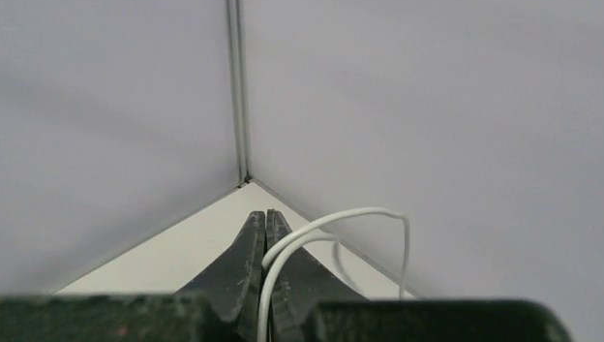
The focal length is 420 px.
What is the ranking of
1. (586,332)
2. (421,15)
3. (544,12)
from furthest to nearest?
(586,332), (421,15), (544,12)

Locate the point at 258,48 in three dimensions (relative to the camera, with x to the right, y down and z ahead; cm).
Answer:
(-9.8, -26.7, 89.8)

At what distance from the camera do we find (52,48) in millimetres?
669

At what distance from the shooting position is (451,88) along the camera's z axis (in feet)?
2.062

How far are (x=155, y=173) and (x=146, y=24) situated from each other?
0.335 meters

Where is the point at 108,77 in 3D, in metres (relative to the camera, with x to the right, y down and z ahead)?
(-0.371, -0.178, 0.760)

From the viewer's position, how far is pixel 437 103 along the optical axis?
0.656m

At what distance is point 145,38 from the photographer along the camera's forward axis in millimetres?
778

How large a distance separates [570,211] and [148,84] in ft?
2.473

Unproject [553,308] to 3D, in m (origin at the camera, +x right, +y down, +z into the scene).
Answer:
(0.387, 0.213, 0.679)

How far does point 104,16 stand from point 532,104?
691 millimetres

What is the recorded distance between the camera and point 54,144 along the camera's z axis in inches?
29.26

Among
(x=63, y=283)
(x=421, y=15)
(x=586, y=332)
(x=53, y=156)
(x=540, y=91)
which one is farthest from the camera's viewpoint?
(x=63, y=283)

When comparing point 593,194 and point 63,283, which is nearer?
point 593,194

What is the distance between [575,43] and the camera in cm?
49.5

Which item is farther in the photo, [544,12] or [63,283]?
[63,283]

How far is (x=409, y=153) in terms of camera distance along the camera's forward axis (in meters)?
0.739

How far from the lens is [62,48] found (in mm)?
681

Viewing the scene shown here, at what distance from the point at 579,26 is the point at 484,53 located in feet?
0.361

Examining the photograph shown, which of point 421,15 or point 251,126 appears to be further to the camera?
point 251,126

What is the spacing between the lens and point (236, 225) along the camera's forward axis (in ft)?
3.270

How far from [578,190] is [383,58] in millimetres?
330

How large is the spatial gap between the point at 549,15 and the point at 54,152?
80.9cm
